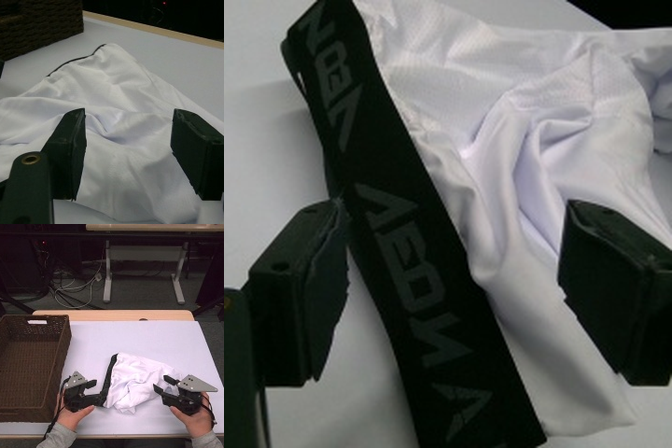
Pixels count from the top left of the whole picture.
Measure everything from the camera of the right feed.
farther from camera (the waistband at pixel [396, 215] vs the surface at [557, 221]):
the surface at [557, 221]
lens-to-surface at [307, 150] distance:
19.7 centimetres
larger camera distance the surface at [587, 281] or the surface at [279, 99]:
the surface at [279, 99]
